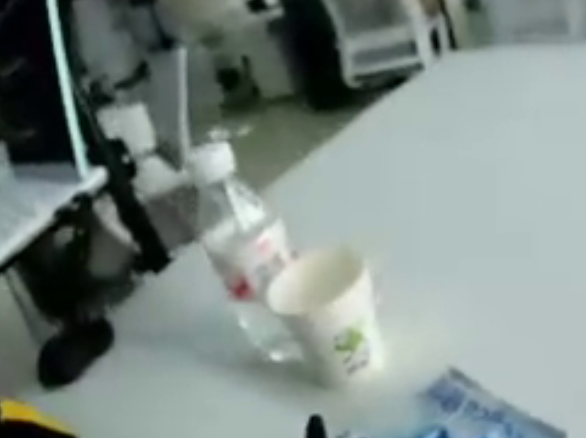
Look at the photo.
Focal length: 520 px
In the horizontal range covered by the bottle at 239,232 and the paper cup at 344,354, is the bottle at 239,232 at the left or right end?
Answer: left
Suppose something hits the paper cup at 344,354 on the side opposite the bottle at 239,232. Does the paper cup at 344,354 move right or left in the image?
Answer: left
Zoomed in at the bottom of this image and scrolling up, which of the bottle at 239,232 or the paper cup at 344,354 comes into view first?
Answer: the paper cup
